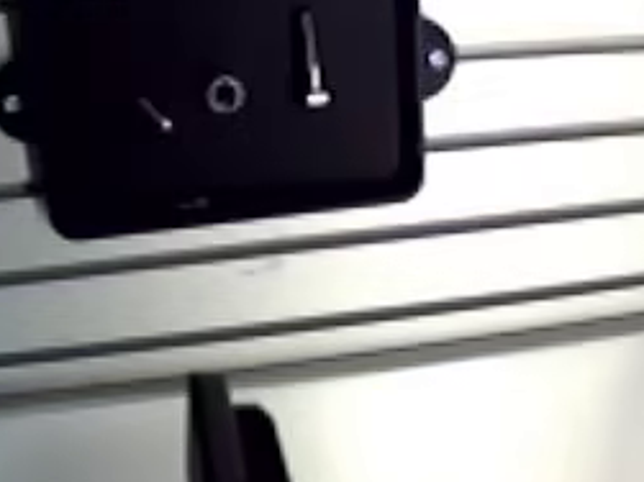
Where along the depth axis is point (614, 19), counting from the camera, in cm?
Estimated at 54 cm.
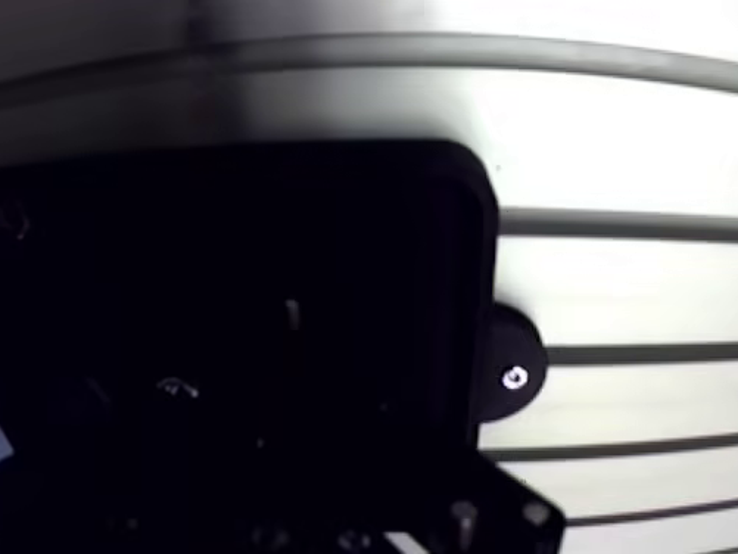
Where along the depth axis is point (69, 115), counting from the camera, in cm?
Estimated at 15 cm.
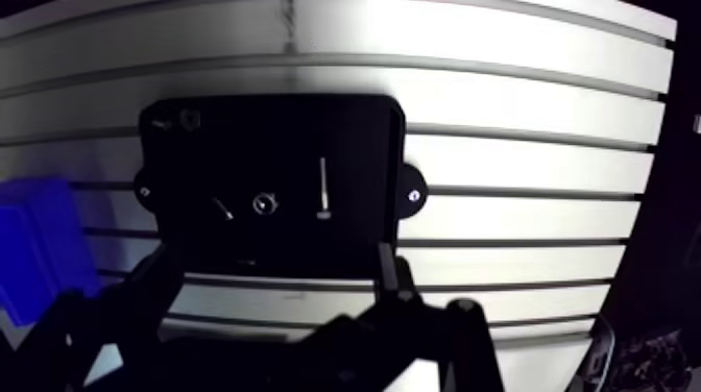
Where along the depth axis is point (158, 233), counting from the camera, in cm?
Estimated at 34 cm.
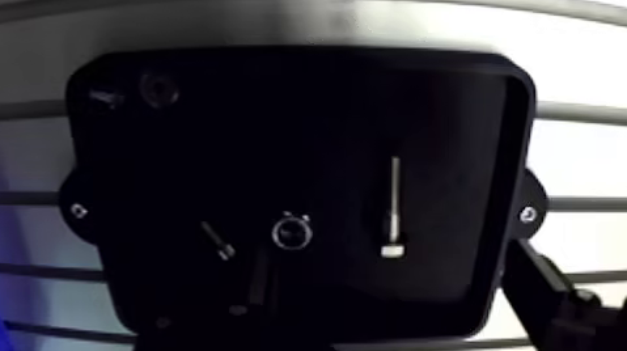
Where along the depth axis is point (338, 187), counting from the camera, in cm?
Estimated at 23 cm.
